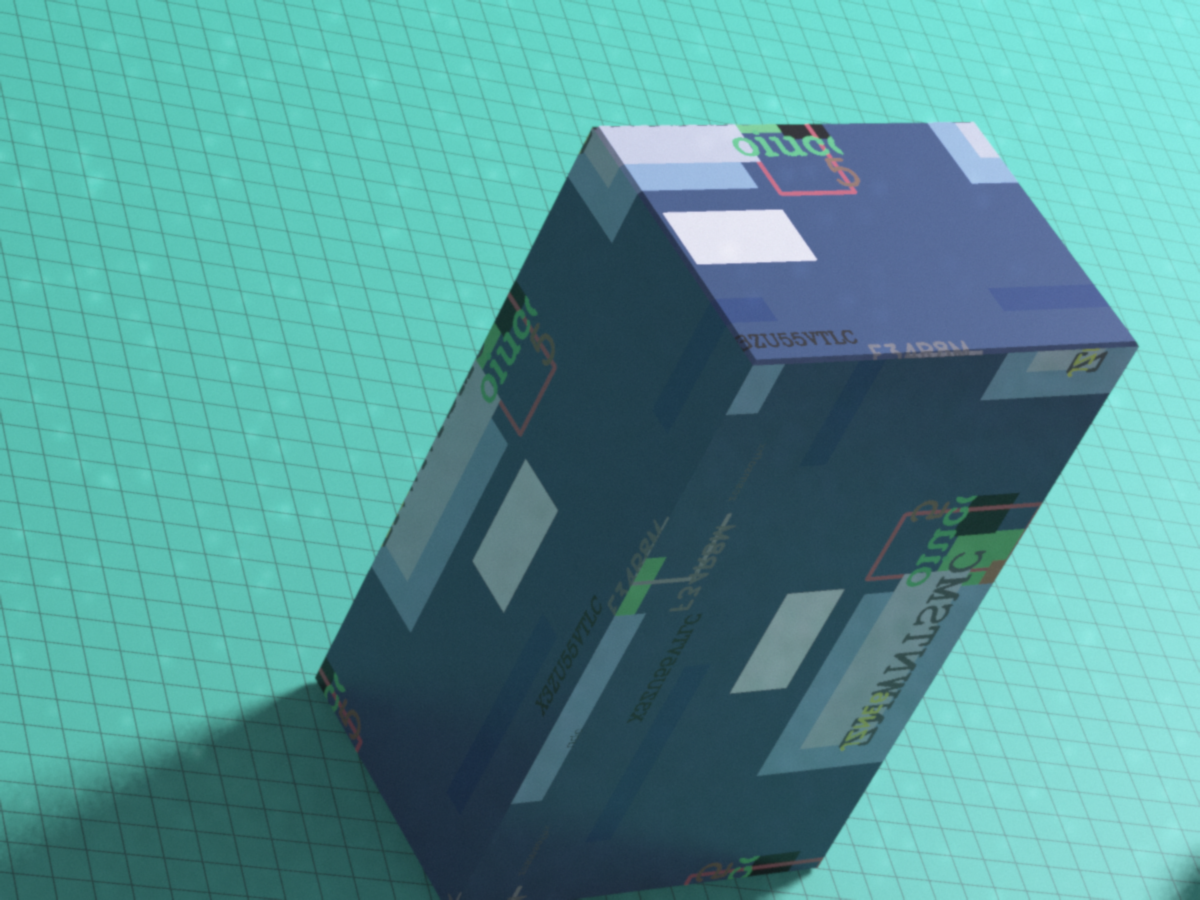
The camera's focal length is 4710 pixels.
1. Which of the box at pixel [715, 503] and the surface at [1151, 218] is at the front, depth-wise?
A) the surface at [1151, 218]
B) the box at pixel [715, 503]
B
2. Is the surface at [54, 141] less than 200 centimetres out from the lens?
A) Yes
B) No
A
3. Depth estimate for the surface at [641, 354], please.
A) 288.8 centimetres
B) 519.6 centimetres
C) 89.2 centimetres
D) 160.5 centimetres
C
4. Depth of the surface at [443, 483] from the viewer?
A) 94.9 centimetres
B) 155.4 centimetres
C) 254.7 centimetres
A
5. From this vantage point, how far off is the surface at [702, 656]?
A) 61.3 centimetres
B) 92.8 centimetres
B
